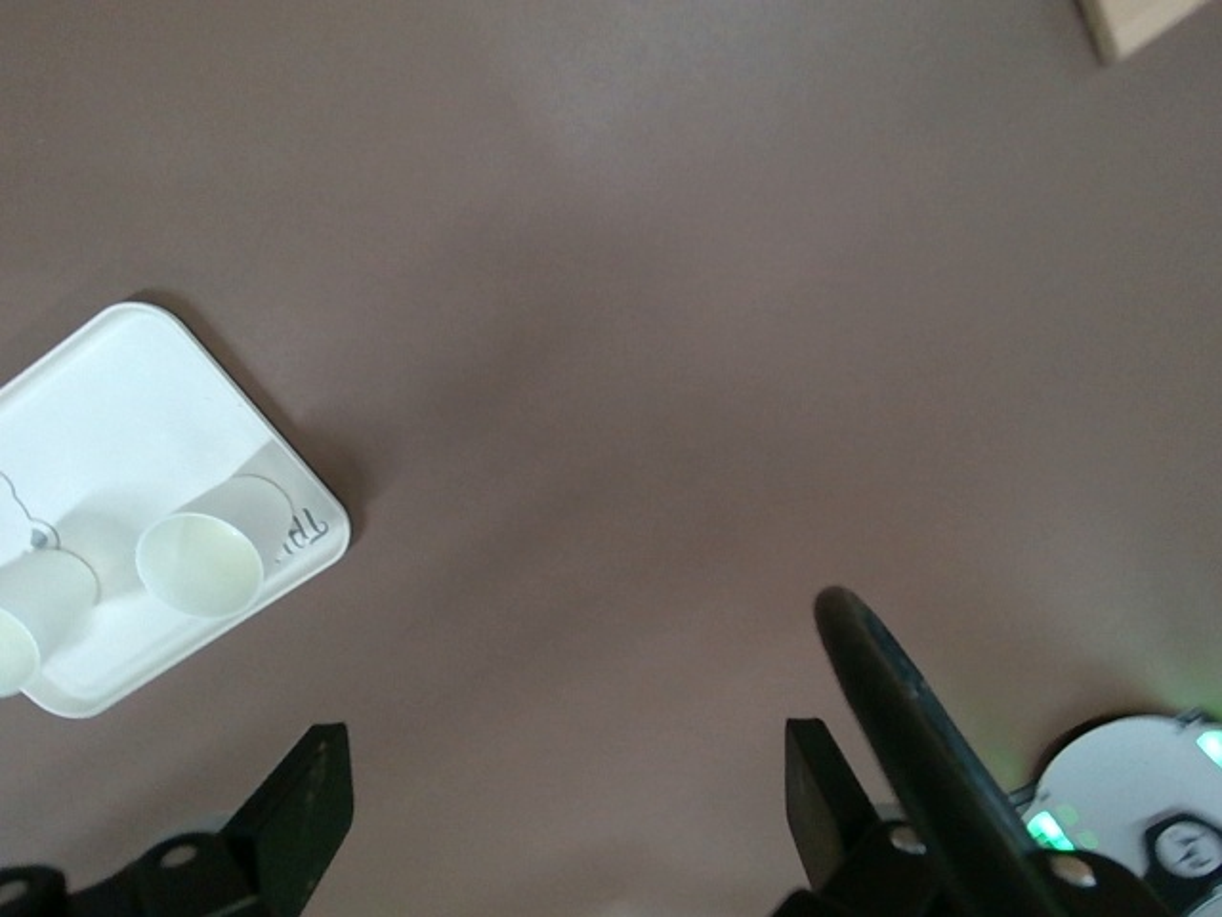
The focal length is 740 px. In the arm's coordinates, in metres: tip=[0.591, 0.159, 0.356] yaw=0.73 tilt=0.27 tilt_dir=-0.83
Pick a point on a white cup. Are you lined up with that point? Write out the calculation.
White cup: pixel (205, 558)
Where the gripper would land: (591, 348)
Error right in the picture ≈ -0.248 m
Error up in the picture ≈ -0.116 m
Picture right, in the arm's axes = (cos(yaw), sin(yaw)) = (cos(0.73), sin(0.73)) = (0.745, 0.667)
Picture up, in the arm's axes = (-sin(yaw), cos(yaw)) = (-0.667, 0.745)
Move = error right * picture right + error up * picture up = -0.248 * (0.745, 0.667) + (-0.116) * (-0.667, 0.745) = (-0.107, -0.252) m
Target = tip + move = (0.591, 0.159) + (-0.107, -0.252) = (0.484, -0.093) m
Length of the move = sqrt((-0.107)^2 + (-0.252)^2) = 0.274 m
Lined up (within 0.02 m)? 0.274 >= 0.02, so no
